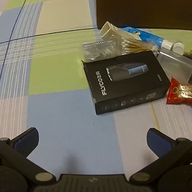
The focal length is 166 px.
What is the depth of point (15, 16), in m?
0.431
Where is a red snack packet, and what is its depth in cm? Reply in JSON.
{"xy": [185, 93], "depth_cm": 26.5}
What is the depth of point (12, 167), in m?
0.066
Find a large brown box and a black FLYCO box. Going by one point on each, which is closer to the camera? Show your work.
Large brown box: pixel (156, 11), depth: about 35.7 cm
Black FLYCO box: pixel (125, 80), depth: about 25.3 cm
Comparison: 25.3 < 35.7
Answer: black FLYCO box
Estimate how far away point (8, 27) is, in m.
0.404
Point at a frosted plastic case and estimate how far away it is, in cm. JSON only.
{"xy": [176, 64], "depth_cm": 28.6}
